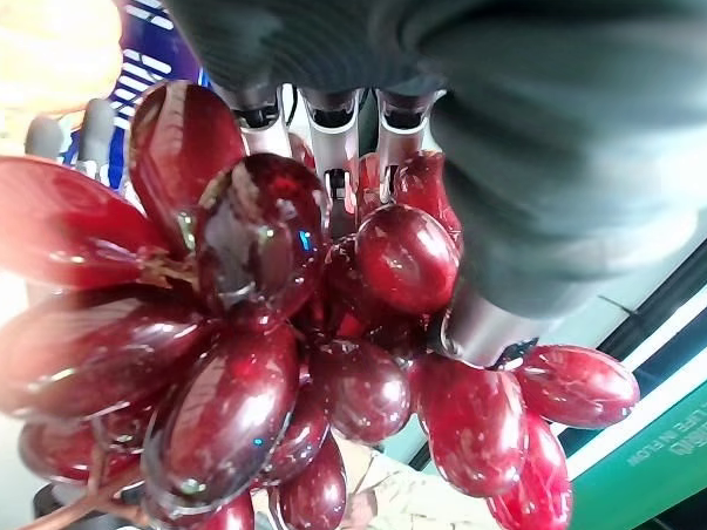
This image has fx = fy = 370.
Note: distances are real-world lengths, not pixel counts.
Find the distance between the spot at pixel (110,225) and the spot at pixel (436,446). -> about 95 millimeters
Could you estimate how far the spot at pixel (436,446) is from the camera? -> about 92 millimeters
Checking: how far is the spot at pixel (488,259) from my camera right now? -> about 65 millimeters
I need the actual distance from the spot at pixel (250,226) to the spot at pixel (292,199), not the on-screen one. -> about 11 millimeters
